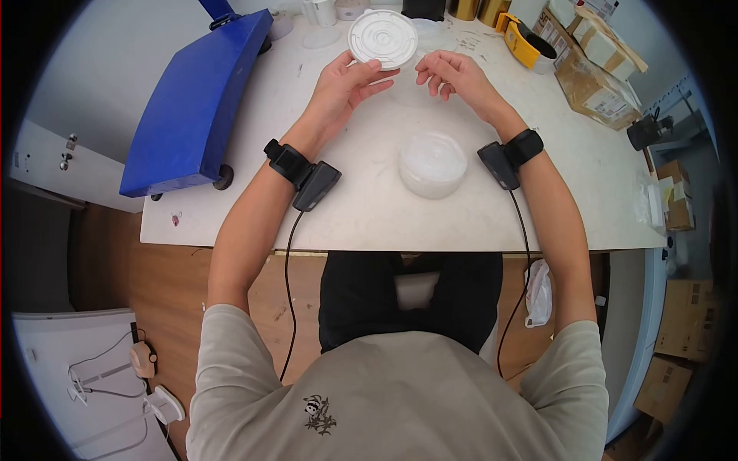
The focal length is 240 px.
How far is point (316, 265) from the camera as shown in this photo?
1.030 meters

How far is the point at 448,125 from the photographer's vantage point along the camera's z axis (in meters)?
0.319

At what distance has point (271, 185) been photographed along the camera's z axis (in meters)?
0.266

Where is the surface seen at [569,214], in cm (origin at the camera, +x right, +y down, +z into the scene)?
(26.1, -3.1, 22.2)

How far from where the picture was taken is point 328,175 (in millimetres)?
284

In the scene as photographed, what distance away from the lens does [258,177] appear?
10.54 inches

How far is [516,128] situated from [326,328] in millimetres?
555

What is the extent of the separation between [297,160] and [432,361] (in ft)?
1.145

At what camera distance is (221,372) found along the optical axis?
176 millimetres

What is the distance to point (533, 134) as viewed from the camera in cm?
22.8

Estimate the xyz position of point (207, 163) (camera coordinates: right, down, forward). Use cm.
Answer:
(-21.9, -10.2, 25.7)

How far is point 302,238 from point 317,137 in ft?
0.448

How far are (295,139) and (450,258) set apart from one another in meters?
0.456

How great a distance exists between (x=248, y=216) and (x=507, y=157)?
0.340 m

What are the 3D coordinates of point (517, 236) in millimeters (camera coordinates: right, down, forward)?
(217, -3, 294)

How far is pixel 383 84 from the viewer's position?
278mm

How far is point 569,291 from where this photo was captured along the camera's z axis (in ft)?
0.689

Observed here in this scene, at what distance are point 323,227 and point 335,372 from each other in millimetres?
213
